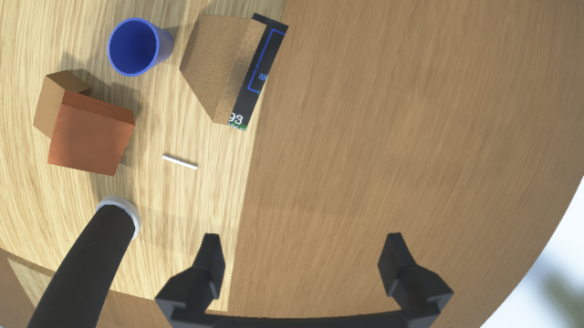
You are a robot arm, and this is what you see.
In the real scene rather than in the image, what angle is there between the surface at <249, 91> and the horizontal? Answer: 0 degrees.
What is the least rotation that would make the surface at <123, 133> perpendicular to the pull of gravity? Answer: 34 degrees.
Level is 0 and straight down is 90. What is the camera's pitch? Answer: 64 degrees.
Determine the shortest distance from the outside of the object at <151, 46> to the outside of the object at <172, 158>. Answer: 13.4 centimeters.
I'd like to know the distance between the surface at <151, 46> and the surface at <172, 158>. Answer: 16.8 centimeters.
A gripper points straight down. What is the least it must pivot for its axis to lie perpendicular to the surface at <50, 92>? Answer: 0 degrees.
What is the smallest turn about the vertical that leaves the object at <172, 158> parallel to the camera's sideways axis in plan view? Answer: 24 degrees.
